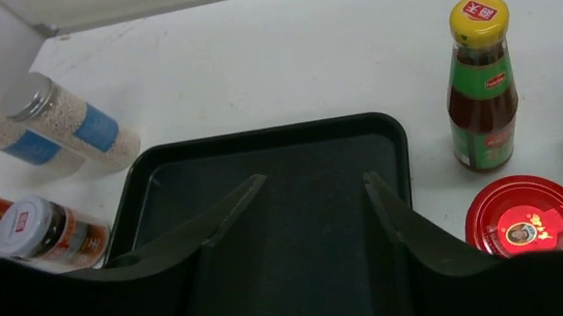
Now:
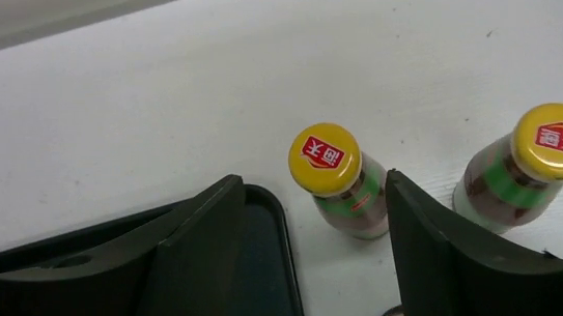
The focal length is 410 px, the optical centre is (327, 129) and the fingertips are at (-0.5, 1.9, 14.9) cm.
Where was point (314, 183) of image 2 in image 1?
[470, 32]
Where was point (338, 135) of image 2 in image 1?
[492, 0]
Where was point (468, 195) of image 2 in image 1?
out of view
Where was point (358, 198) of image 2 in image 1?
[497, 70]
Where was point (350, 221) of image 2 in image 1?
[483, 104]
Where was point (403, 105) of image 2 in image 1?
[528, 67]
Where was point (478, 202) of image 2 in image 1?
out of view
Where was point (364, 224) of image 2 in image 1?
[491, 117]
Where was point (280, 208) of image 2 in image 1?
[404, 137]
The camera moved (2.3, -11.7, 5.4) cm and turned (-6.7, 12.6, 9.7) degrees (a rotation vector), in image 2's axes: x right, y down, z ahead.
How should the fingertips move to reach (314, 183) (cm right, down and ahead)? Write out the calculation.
Match in image 1: (470, 32)
Lens distortion: small
Corrected for the turn = (470, 32) rotated by (6.7, -12.6, -9.7) degrees = (356, -30)
Shift in y = -30 - 183 = -213 px
Pixels from centre = -30 - 129 = -159 px
Depth = (focal length × move down - pixels from centre × move ahead) / shift = (410 × (-11.7) - (-159) × 5.4) / (-213) = (-4797 - (-858.6)) / (-213) = -3938.4 / (-213) = 18.5 cm
Right of the camera = (x - centre x) × depth / focal length = (314 - 327) × 18.5 / 410 = -0.6 cm
Down from the camera = (y - centre y) × depth / focal length = (183 - 129) × 18.5 / 410 = 2.4 cm
Offset = (right, down, depth) - fingertips = (-0.6, 2.4, 18.5) - (-0.5, 1.9, 14.9) = (-0.1, 0.5, 3.6) cm
Between the fingers? no
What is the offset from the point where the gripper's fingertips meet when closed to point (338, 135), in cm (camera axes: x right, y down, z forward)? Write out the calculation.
Match in image 1: (492, 0)
Lens distortion: small
Corrected for the turn = (492, 0) rotated by (6.7, -12.6, -9.7) degrees = (373, -65)
Shift in y = -65 - 135 = -200 px
Pixels from centre = -65 - 129 = -194 px
Depth = (focal length × move down - pixels from centre × move ahead) / shift = (410 × (-11.7) - (-194) × 5.4) / (-200) = (-4797 - (-1047.6)) / (-200) = -3749.4 / (-200) = 18.7 cm
Right of the camera = (x - centre x) × depth / focal length = (338 - 327) × 18.7 / 410 = 0.5 cm
Down from the camera = (y - centre y) × depth / focal length = (135 - 129) × 18.7 / 410 = 0.3 cm
Offset = (right, down, depth) - fingertips = (0.5, 0.3, 18.7) - (-0.5, 1.9, 14.9) = (1.0, -1.6, 3.8) cm
Between the fingers? no
